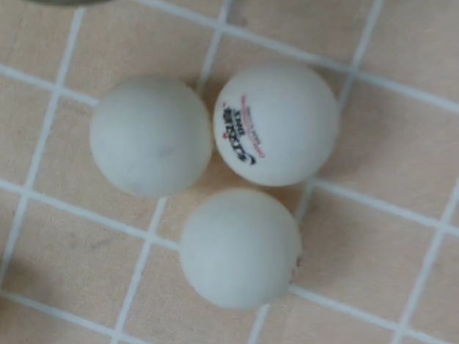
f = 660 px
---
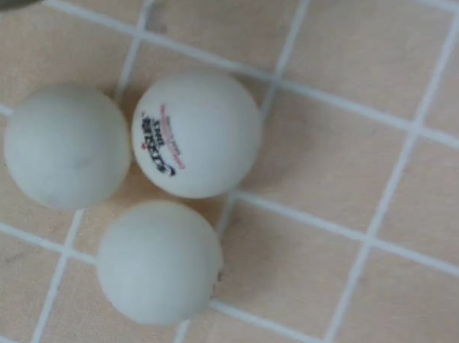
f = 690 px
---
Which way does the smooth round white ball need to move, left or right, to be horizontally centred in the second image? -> Right
